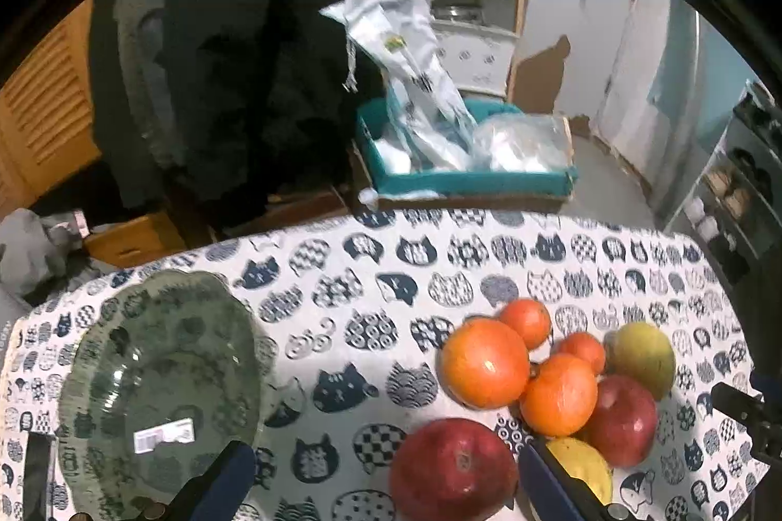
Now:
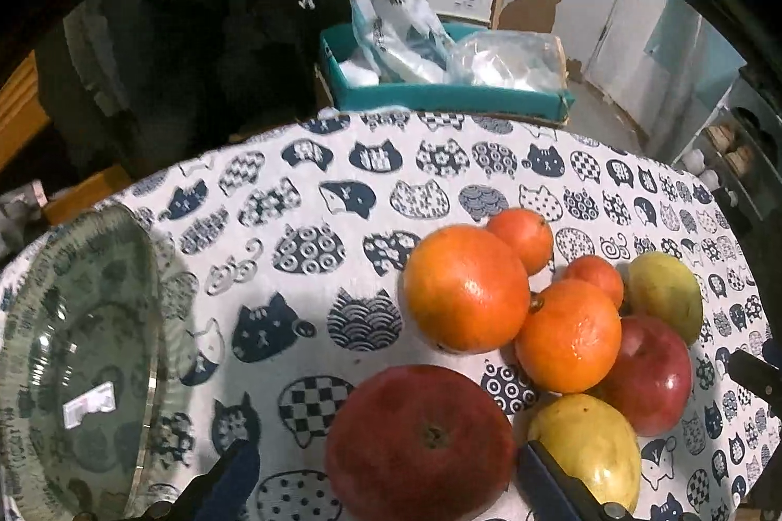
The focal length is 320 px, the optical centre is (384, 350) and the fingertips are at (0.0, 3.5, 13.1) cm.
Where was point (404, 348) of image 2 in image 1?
[440, 406]
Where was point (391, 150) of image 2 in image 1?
[428, 246]
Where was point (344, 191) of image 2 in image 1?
[394, 282]
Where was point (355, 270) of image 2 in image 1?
[405, 348]
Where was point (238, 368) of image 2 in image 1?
[318, 416]
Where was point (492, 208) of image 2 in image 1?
[505, 294]
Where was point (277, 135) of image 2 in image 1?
[337, 225]
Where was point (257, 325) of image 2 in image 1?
[334, 385]
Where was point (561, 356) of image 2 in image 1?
[551, 410]
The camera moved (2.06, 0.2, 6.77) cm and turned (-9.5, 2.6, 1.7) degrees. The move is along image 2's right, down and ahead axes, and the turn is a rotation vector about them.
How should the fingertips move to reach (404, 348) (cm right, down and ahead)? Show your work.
Match in image 1: (440, 406)
Lens distortion: too large to triangulate
Depth ≈ 17.1 cm
Right of the camera = (x - centre x) · depth / focal length = (404 - 384) · 17.1 / 320 = 1.1 cm
Down from the camera = (y - centre y) · depth / focal length = (348 - 350) · 17.1 / 320 = -0.1 cm
Offset = (right, down, depth) - fingertips = (1.1, -0.1, 17.1) - (0.0, 3.5, 13.1) = (1.1, -3.6, 4.0) cm
Between the fingers? no
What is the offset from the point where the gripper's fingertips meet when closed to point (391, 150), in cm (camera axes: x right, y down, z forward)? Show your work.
Match in image 1: (428, 246)
Lens distortion: too large to triangulate
Depth ≈ 20.7 cm
Right of the camera ≈ 0.5 cm
Down from the camera ≈ -15.1 cm
Offset = (right, down, depth) - fingertips = (0.5, -15.1, 20.7) - (0.0, 3.5, 13.1) = (0.5, -18.6, 7.6) cm
Between the fingers? no
